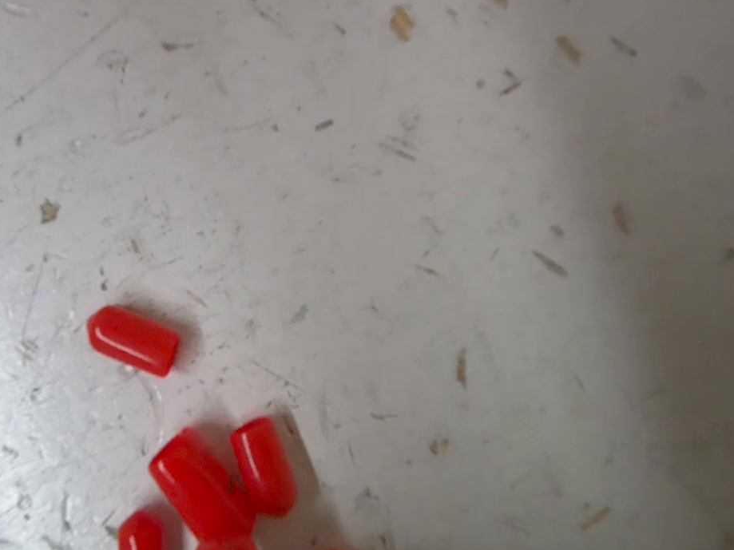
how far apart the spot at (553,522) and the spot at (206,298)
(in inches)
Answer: Around 3.2 in.
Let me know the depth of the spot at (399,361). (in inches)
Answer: Around 4.5 in.
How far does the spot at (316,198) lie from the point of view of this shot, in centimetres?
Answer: Around 11.3 cm.
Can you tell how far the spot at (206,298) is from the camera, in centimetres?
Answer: Around 10.6 cm.
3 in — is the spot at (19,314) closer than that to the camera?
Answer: No.
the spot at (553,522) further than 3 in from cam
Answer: Yes.
